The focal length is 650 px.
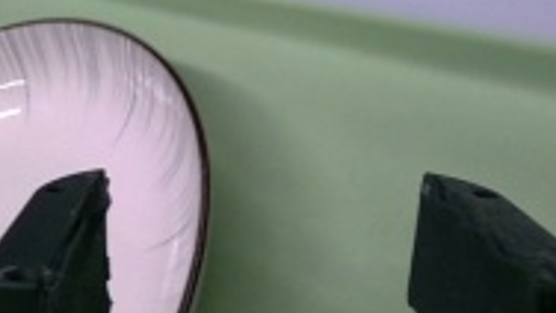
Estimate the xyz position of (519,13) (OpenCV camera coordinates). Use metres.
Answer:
(0.069, -0.041, 0.197)

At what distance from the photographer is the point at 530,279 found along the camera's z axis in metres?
0.075

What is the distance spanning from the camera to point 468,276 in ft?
0.292

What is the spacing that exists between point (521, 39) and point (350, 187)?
2.28 inches

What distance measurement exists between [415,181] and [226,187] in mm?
54

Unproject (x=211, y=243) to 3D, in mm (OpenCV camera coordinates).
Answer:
(-19, 25, 182)

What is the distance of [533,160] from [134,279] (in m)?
0.108

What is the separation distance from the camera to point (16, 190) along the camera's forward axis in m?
0.216

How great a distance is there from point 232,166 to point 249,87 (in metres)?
0.030

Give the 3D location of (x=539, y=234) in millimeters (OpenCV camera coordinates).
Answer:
(33, 10, 85)

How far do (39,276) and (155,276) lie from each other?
0.107 m

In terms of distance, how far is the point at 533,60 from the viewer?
17.4 cm

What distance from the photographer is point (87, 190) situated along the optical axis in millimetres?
92

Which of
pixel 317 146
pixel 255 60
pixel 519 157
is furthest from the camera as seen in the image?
pixel 255 60

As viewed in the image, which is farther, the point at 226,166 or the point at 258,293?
the point at 226,166

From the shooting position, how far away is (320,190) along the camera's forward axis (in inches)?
7.11

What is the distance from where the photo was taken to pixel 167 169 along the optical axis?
182 millimetres

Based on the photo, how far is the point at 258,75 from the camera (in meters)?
0.212

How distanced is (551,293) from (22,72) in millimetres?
198

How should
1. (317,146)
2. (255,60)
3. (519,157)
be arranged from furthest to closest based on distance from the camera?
(255,60)
(317,146)
(519,157)

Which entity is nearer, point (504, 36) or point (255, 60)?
point (504, 36)

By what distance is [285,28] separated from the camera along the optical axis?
215mm

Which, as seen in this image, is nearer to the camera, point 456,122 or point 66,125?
point 456,122
